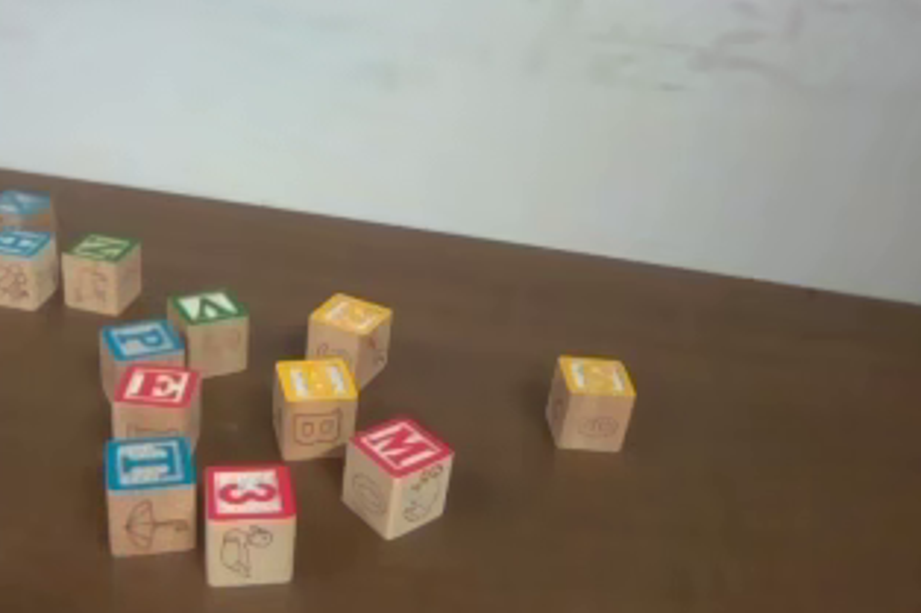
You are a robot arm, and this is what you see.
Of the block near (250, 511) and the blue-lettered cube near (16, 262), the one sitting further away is the blue-lettered cube.
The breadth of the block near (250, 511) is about 30 mm.
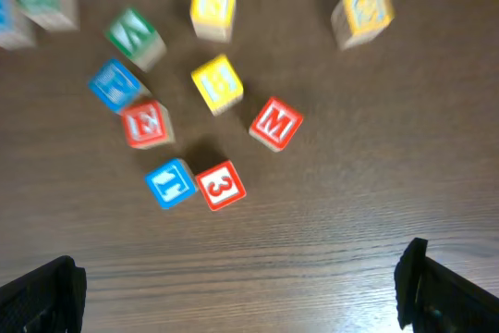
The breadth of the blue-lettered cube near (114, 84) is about 35 mm.
